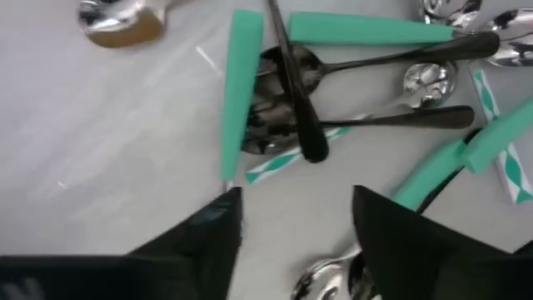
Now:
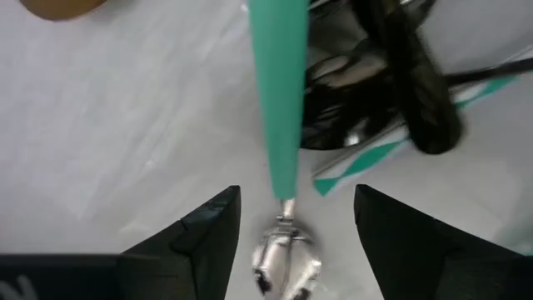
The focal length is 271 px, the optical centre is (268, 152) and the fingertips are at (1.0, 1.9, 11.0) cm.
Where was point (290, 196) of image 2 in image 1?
[230, 178]
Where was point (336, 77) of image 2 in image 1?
[265, 112]
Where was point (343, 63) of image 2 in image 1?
[270, 105]
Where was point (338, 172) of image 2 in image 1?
[261, 169]
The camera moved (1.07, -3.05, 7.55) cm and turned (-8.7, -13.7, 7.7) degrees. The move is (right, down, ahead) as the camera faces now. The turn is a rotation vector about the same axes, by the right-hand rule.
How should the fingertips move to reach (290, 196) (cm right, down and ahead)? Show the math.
Same point in image 1: (230, 178)
Lens distortion: small
Without the rotation = (230, 178) rotated by (8.7, 13.7, -7.7) degrees = (296, 137)
Disparity in y = 137 - 196 = -59 px
Pixels from centre = 137 - 152 = -15 px
Depth = (focal length × move down - pixels from centre × move ahead) / disparity = (271 × (-3.05) - (-15) × 7.55) / (-59) = (-826.55 - (-113.25)) / (-59) = -713.3 / (-59) = 12.1 cm
Right of the camera = (x - centre x) × depth / focal length = (290 - 268) × 12.1 / 271 = 1.0 cm
Down from the camera = (y - centre y) × depth / focal length = (196 - 152) × 12.1 / 271 = 2.0 cm
Offset = (right, down, depth) - fingertips = (1.0, 2.0, 12.1) - (1.0, 1.9, 11.0) = (0.0, 0.1, 1.1) cm
Between the fingers? maybe
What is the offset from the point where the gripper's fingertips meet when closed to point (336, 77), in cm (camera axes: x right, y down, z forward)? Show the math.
Same point in image 1: (265, 112)
Lens distortion: small
Without the rotation = (265, 112) rotated by (8.7, 13.7, -7.7) degrees = (323, 63)
Disparity in y = 63 - 77 = -14 px
Pixels from centre = 63 - 152 = -89 px
Depth = (focal length × move down - pixels from centre × move ahead) / disparity = (271 × (-3.05) - (-89) × 7.55) / (-14) = (-826.55 - (-671.95)) / (-14) = -154.6 / (-14) = 11.0 cm
Right of the camera = (x - centre x) × depth / focal length = (336 - 268) × 11.0 / 271 = 2.8 cm
Down from the camera = (y - centre y) × depth / focal length = (77 - 152) × 11.0 / 271 = -3.0 cm
Offset = (right, down, depth) - fingertips = (2.8, -3.0, 11.0) - (1.0, 1.9, 11.0) = (1.8, -4.9, 0.0) cm
Between the fingers? no
